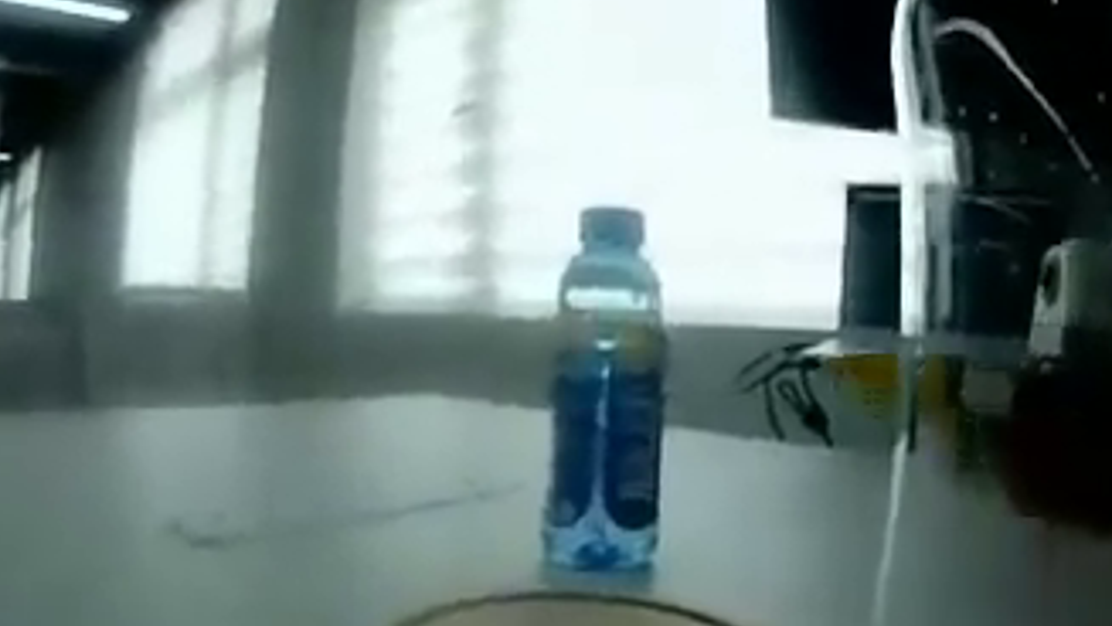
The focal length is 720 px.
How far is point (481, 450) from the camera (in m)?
0.805
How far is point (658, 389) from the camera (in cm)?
41.0
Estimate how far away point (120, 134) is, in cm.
404.4
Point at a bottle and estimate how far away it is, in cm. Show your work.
Location: (610, 348)
Endpoints: (557, 387), (662, 391)
Apparent span = sqrt((662 - 557)^2 + (391 - 387)^2) = 105 px
True span ≈ 6.0 cm
Distance = focal length * true span / apparent span = 720 * 6.0 / 105 = 41.1 cm
